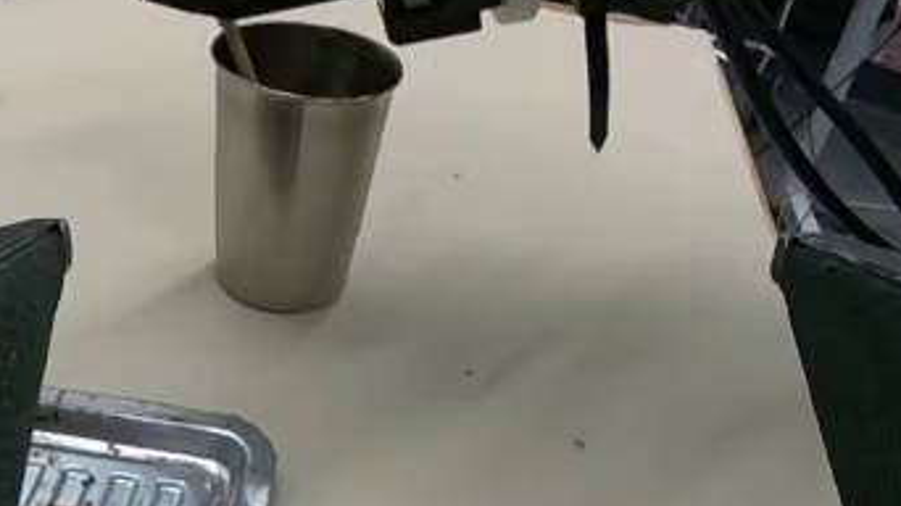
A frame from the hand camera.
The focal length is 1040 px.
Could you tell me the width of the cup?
Something like 0.050 m.
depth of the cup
0.317 m.
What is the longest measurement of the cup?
I make the cup about 0.096 m.
